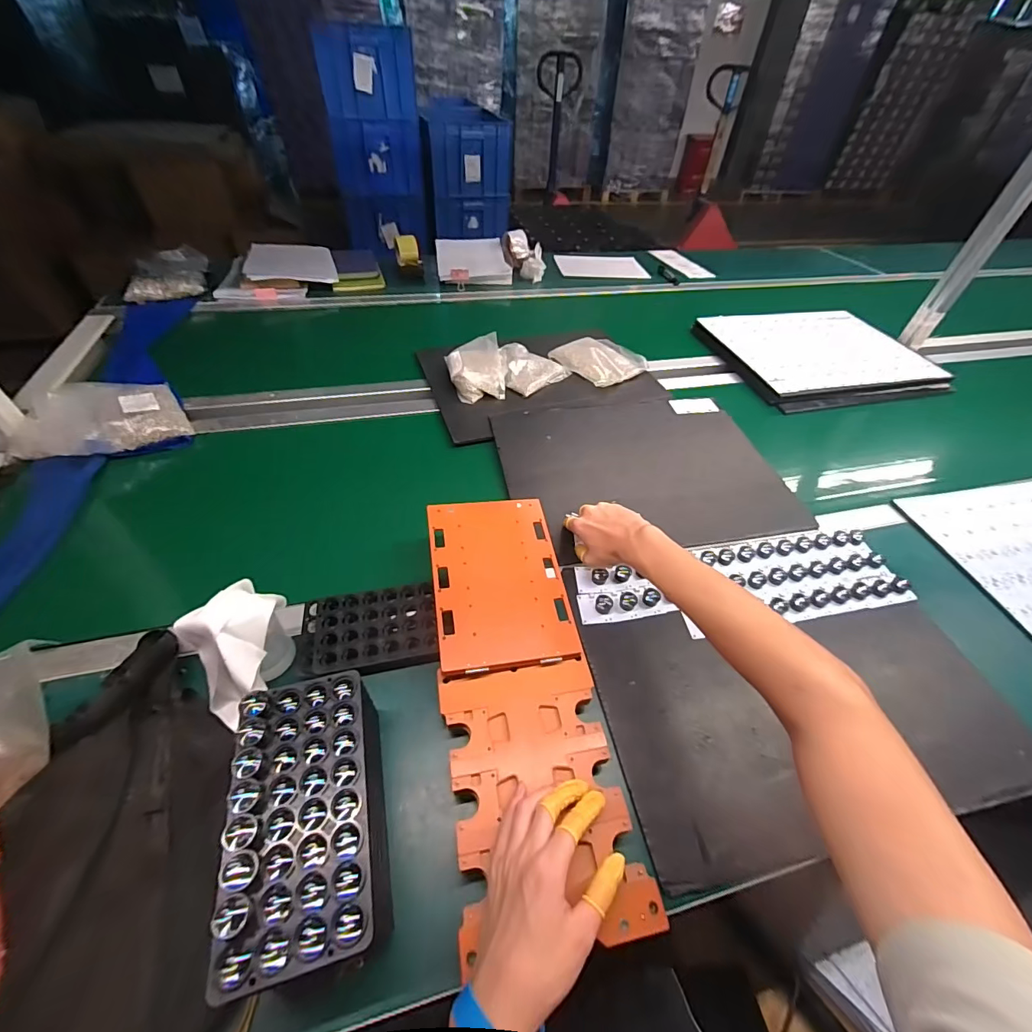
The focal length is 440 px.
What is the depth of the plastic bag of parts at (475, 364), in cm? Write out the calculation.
Edges: (481, 336), (499, 400)
True size ≈ 14.1 cm
Size in the image = sqrt((499 - 481)^2 + (400 - 336)^2) = 66 px
Distance = focal length * true size / size in the image = 440 * 14.1 / 66 = 94.0 cm
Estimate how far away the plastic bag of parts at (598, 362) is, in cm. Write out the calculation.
Edges: (548, 354), (647, 368)
True size ≈ 22.9 cm
Size in the image = sqrt((647 - 548)^2 + (368 - 354)^2) = 100 px
Distance = focal length * true size / size in the image = 440 * 22.9 / 100 = 100.8 cm
